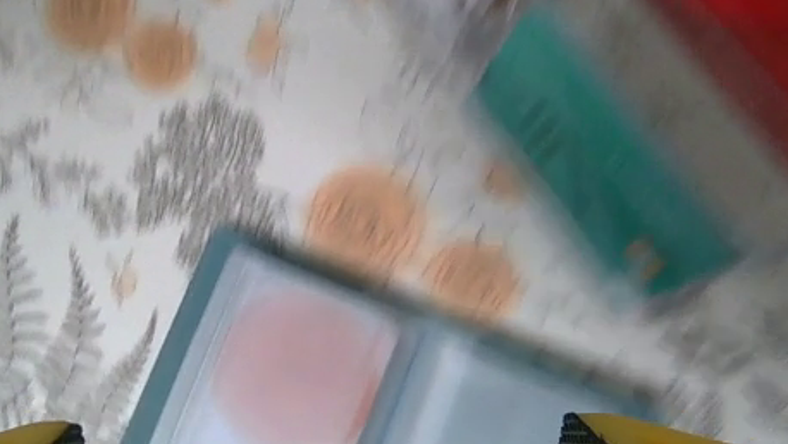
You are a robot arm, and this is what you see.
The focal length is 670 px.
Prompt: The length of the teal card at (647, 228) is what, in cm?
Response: My estimate is 8.5 cm.

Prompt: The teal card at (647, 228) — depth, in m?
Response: Its depth is about 0.185 m.

